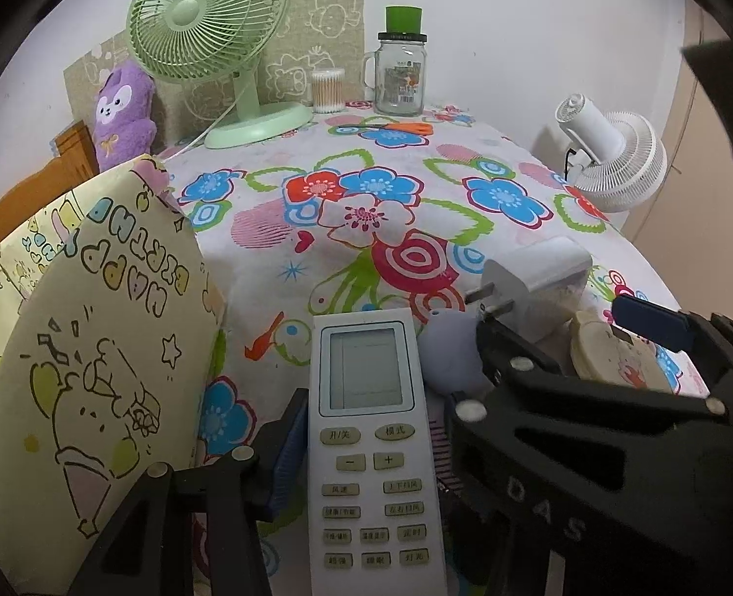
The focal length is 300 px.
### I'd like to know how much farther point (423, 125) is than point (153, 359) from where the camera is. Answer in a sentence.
The depth of point (423, 125) exceeds that of point (153, 359) by 11.1 inches.

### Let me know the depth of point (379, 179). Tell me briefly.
The scene depth at point (379, 179) is 9.8 inches.

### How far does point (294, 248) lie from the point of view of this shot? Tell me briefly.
Point (294, 248) appears at a camera distance of 7.5 inches.

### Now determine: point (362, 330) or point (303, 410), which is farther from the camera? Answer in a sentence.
When point (362, 330) and point (303, 410) are compared by camera distance, the farther is point (362, 330).

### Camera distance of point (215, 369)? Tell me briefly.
The depth of point (215, 369) is 5.2 inches.

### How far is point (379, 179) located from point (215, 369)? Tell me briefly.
Point (379, 179) and point (215, 369) sit about 7.8 inches from each other.

